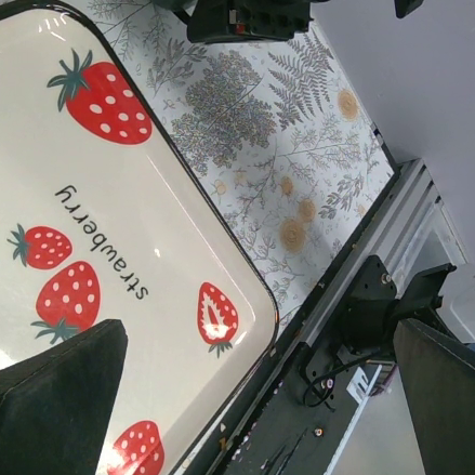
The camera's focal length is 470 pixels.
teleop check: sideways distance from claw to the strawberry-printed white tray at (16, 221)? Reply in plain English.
7.1 inches left, roughly.

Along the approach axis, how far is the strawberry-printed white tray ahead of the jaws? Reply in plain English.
That'd be 6.1 inches.

